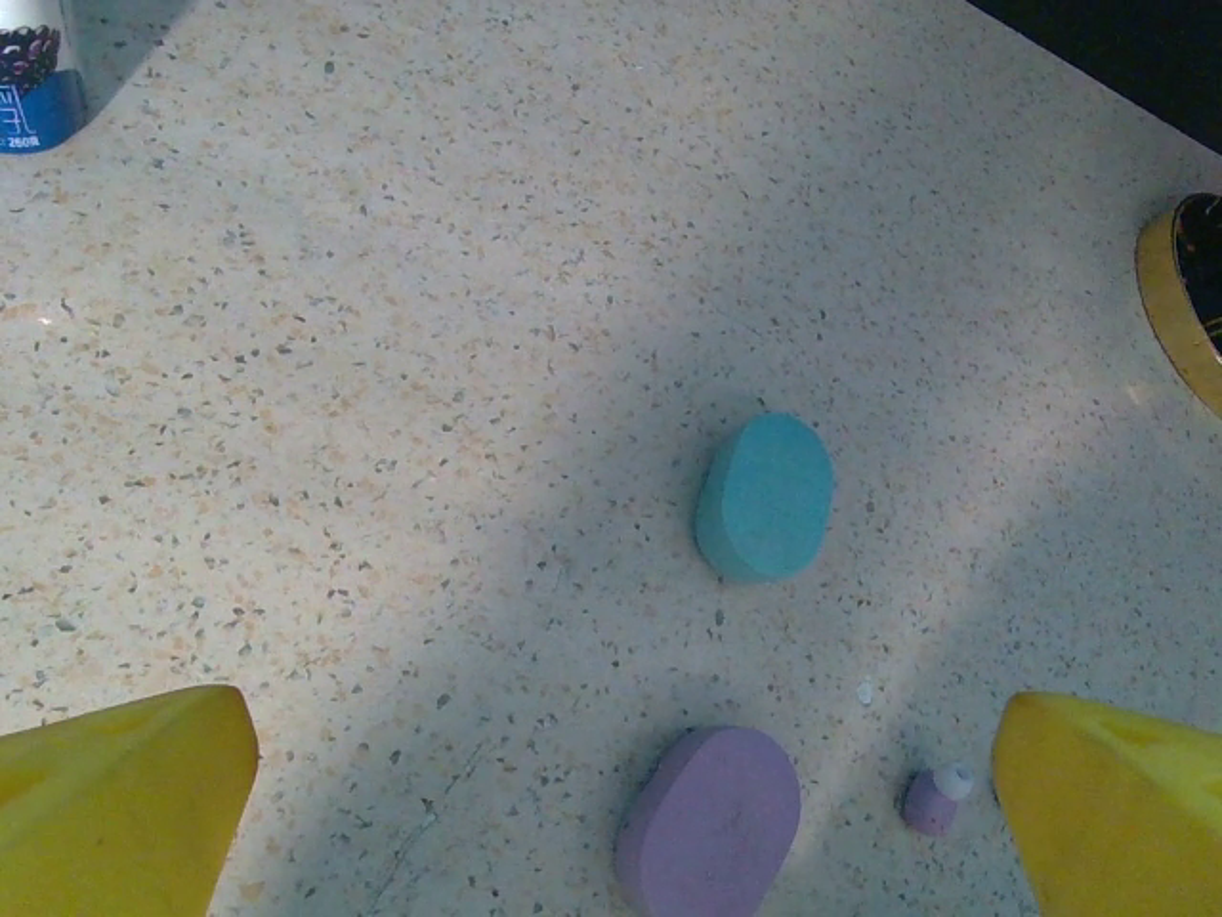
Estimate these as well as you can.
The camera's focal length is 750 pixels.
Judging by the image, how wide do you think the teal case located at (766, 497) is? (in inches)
1.8 inches.
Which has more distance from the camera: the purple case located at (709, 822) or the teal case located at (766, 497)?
The teal case.
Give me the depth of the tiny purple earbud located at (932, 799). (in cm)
24.7 centimetres.
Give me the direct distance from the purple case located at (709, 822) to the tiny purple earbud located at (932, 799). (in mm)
94 millimetres.
